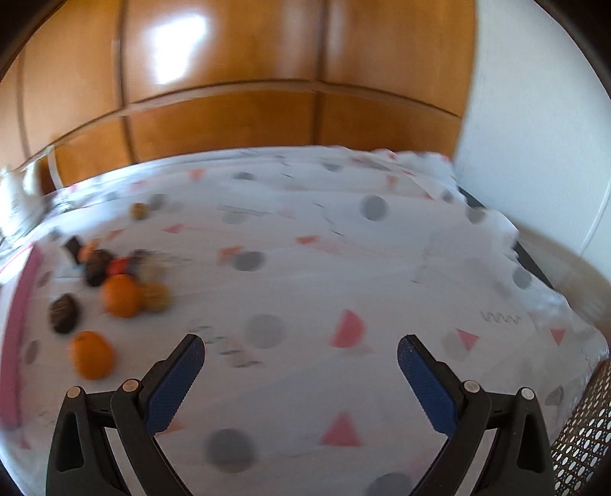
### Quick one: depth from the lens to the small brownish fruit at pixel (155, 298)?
approx. 0.157 m

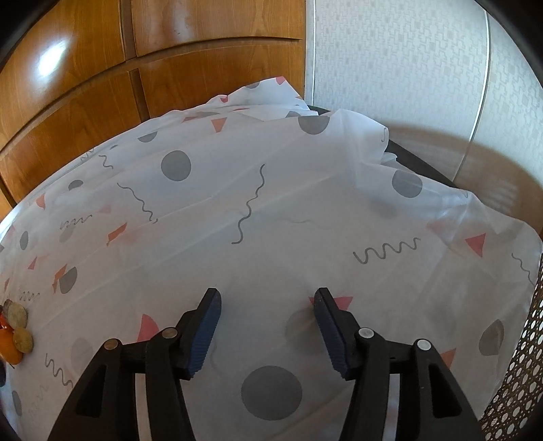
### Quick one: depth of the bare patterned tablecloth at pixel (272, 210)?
approx. 0.160 m

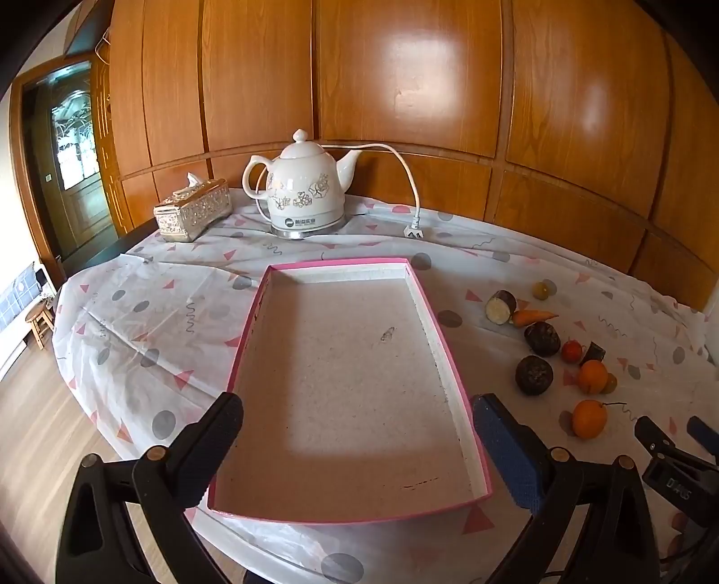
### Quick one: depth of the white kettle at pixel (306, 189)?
approx. 0.408 m

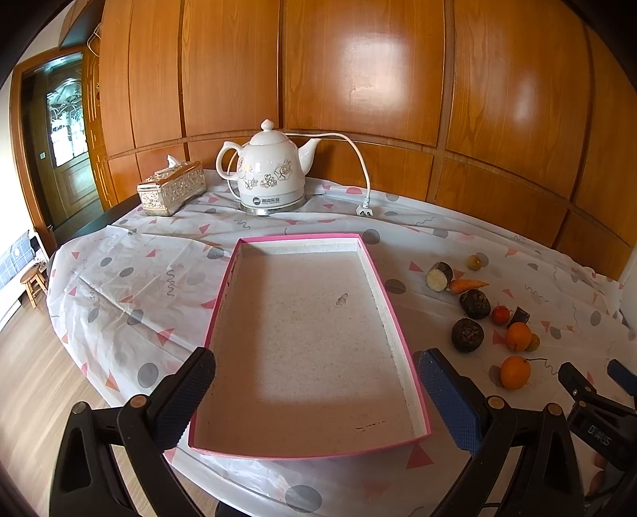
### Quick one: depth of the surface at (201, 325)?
approx. 0.251 m

